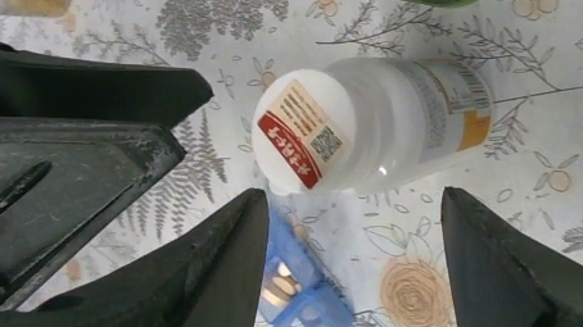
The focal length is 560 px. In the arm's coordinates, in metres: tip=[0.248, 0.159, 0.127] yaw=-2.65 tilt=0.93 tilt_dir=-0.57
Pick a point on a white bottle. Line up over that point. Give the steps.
White bottle: pixel (369, 121)
Spot straight below the gripper: (505, 150)
Offset right in the picture ≈ -0.010 m
Offset up in the picture ≈ 0.020 m
Picture right, in the arm's axes = (cos(yaw), sin(yaw)) = (cos(-2.65), sin(-2.65)) = (-0.882, -0.472)
Picture up, in the arm's axes = (-sin(yaw), cos(yaw)) = (0.472, -0.882)
Move = offset right * picture right + offset up * picture up = -0.010 * (-0.882, -0.472) + 0.020 * (0.472, -0.882) = (0.018, -0.013) m
New position = tip + move = (0.248, 0.159) + (0.018, -0.013) = (0.266, 0.146) m
Distance to move = sqrt(0.018^2 + (-0.013)^2) = 0.022 m
Lined up before the move (within 0.02 m)? 0.022 >= 0.02, so no
